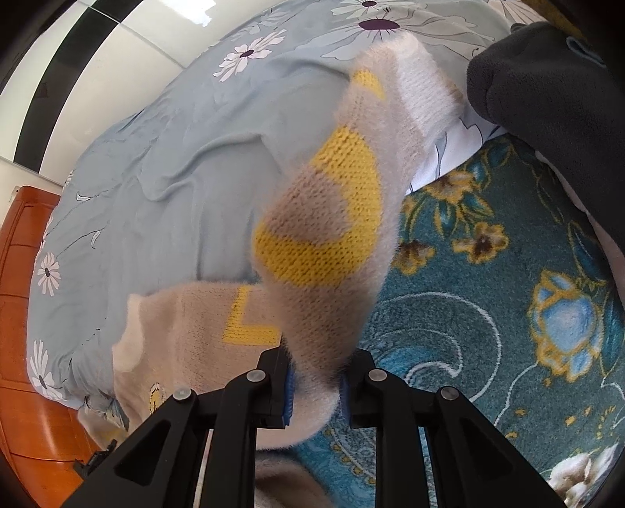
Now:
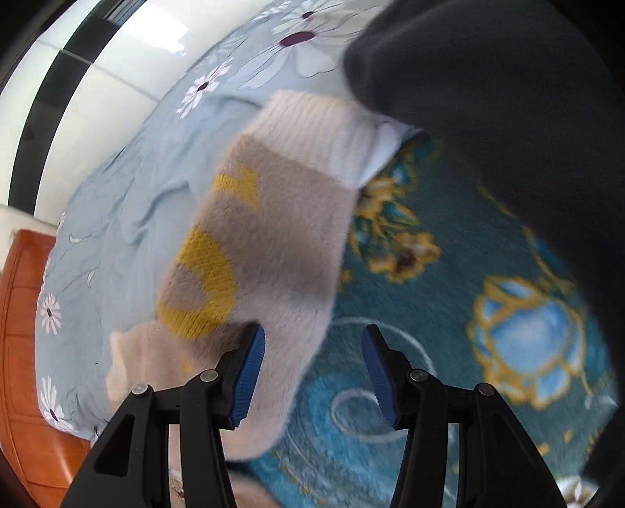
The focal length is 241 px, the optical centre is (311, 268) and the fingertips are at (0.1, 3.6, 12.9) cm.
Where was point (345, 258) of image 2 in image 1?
[429, 236]
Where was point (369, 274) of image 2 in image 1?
[452, 253]
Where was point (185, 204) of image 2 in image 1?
[250, 157]
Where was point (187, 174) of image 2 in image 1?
[258, 127]
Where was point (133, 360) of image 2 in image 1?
[157, 328]
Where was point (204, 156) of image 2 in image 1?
[279, 113]
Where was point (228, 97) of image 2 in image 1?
[307, 62]
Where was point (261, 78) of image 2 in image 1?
[346, 53]
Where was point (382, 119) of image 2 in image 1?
[474, 120]
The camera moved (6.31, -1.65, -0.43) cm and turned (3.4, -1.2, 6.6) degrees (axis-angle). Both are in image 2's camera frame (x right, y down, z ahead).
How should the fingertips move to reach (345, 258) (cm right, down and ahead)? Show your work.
Match in image 1: (429, 236)
Lens distortion: too large to triangulate
Estimated depth ≈ 16.1 cm
Right of the camera = (x − centre x) × depth ÷ focal length = (345 − 311) × 16.1 ÷ 241 = 2.3 cm
Down from the camera = (y − centre y) × depth ÷ focal length = (258 − 268) × 16.1 ÷ 241 = -0.7 cm
Offset = (right, down, depth) − fingertips = (2.3, -0.7, 16.1) − (0.1, 3.6, 12.9) = (2.2, -4.3, 3.2) cm
Between the fingers? no
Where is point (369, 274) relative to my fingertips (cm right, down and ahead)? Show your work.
Match in image 1: (452, 253)
Lens distortion: too large to triangulate
Estimated depth ≈ 15.0 cm
Right of the camera = (x − centre x) × depth ÷ focal length = (369 − 311) × 15.0 ÷ 241 = 3.6 cm
Down from the camera = (y − centre y) × depth ÷ focal length = (274 − 268) × 15.0 ÷ 241 = 0.4 cm
Offset = (right, down, depth) − fingertips = (3.6, 0.4, 15.0) − (0.1, 3.6, 12.9) = (3.5, -3.2, 2.1) cm
Between the fingers? no
